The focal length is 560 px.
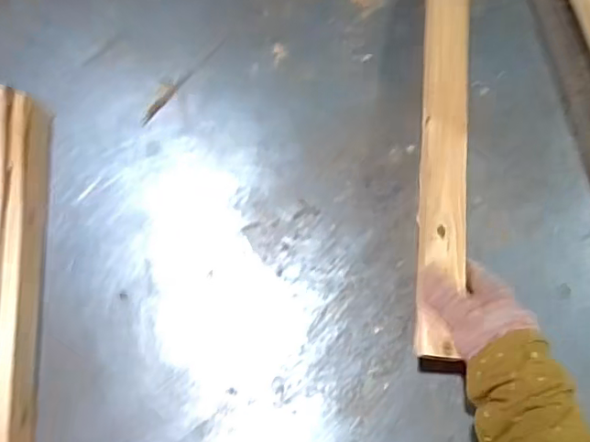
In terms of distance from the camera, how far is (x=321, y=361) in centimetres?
51.7

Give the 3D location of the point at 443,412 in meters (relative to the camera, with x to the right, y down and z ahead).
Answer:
(0.140, 0.179, 0.493)

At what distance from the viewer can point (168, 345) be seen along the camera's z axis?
1.744 feet

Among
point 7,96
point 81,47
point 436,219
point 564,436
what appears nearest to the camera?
point 564,436

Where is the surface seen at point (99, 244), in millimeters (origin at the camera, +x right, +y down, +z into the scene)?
(-177, 27, 555)

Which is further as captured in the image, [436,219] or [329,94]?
[329,94]

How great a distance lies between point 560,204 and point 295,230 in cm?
26.8

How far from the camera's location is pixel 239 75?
603 millimetres

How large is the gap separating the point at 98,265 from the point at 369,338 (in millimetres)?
260

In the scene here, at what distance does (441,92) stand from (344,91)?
0.340 ft

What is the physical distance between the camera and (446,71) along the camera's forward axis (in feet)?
1.797

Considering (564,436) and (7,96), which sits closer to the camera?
(564,436)

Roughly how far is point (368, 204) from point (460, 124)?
114 millimetres

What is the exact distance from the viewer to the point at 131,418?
0.518 m

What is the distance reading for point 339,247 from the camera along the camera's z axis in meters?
0.551

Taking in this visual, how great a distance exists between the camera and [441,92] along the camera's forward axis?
0.535 m

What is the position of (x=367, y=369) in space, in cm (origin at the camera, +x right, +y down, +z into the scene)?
(6.9, 14.1, 51.2)

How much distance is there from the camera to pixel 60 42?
61.9cm

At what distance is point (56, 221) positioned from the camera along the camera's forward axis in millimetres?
568

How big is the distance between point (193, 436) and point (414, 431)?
0.205 m

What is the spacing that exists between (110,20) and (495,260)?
0.449 m

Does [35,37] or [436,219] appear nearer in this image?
[436,219]

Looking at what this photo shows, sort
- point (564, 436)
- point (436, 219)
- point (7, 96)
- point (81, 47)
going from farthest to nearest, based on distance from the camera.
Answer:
point (81, 47), point (7, 96), point (436, 219), point (564, 436)
